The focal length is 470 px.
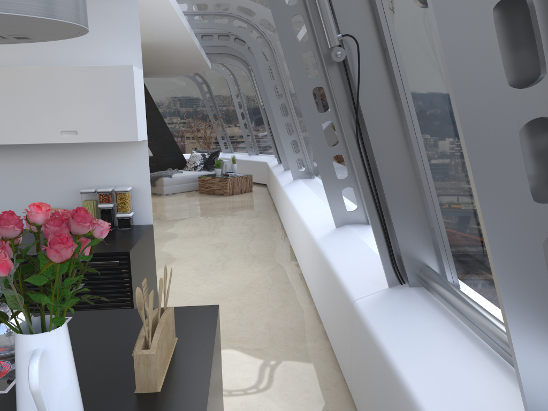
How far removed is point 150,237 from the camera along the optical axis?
11.9ft

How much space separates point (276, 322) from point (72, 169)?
2.02m

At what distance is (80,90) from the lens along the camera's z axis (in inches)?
127

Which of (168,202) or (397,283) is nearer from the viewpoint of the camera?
(397,283)

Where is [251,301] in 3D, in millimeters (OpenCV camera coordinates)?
(-206, 887, 4407)

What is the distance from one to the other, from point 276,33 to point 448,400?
545 cm

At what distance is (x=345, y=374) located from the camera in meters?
2.90

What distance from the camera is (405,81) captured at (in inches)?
89.7

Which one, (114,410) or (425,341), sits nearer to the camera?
(114,410)

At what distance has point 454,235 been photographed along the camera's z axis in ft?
7.54

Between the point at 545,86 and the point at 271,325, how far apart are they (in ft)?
10.1

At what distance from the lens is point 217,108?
46.2 ft

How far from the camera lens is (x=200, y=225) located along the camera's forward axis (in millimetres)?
7754

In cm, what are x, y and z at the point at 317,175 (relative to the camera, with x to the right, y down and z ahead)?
(63, -44, 689)

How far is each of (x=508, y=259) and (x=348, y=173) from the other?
2.90 m

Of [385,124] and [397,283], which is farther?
[397,283]

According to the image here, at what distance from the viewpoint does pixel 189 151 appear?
14102mm

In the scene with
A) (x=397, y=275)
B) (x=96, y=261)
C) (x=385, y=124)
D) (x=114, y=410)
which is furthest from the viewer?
(x=96, y=261)

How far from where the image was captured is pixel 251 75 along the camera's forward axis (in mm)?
10137

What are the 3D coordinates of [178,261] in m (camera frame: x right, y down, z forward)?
(-1.15, 0.68, 5.73)

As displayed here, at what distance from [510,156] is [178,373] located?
115 cm

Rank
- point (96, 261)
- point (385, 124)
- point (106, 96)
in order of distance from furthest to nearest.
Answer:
point (106, 96), point (96, 261), point (385, 124)

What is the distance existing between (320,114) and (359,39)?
1652 mm
